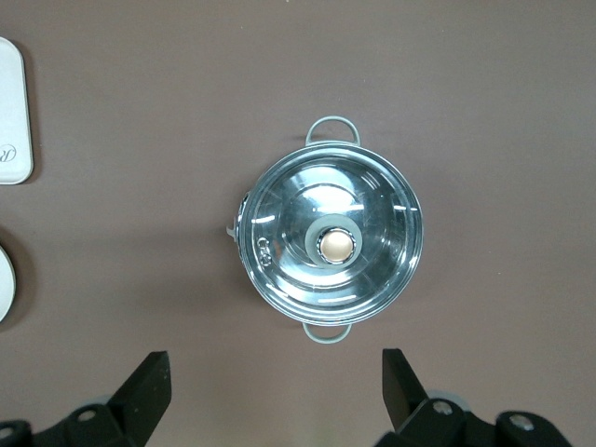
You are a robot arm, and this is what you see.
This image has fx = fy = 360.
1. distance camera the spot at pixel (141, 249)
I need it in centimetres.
around 59.7 cm
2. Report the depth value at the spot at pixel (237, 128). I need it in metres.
around 0.576 m
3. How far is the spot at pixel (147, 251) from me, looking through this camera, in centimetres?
around 59.8 cm
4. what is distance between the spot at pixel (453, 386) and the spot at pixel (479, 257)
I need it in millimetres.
around 241 mm
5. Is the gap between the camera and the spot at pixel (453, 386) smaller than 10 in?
no
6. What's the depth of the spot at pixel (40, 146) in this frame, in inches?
around 22.4 in
